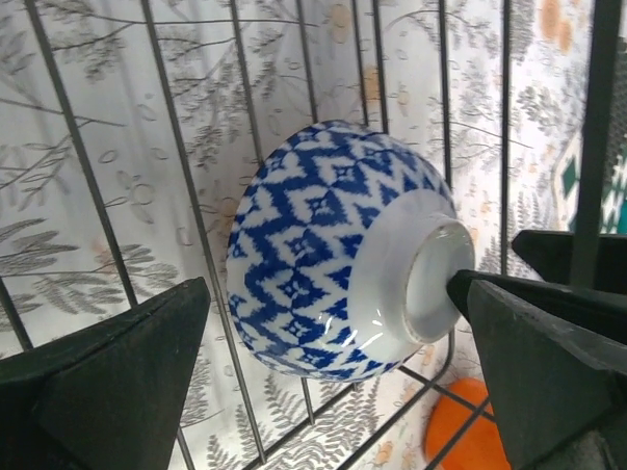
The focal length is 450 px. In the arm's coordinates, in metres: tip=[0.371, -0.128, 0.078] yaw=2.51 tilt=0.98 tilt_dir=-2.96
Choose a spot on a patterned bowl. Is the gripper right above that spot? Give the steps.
Patterned bowl: at (349, 241)
Spot straight below the gripper: (334, 289)
Gap right in the image ≈ 0.005 m
Gap up in the image ≈ 0.016 m
Image right, in the arm's axes = (cos(yaw), sin(yaw)) = (cos(2.51), sin(2.51)) = (-0.807, 0.590)
Image up, in the arm's axes = (-sin(yaw), cos(yaw)) = (-0.590, -0.807)
Move = gap right × image right + gap up × image up = 0.005 × (-0.807, 0.590) + 0.016 × (-0.590, -0.807) = (-0.013, -0.010) m
Target = tip + move = (0.371, -0.128) + (-0.013, -0.010) = (0.358, -0.138) m
Distance to move = √((-0.013)² + (-0.010)²) = 0.016 m
Lined up (within 0.02 m)? 0.016 < 0.02, so yes
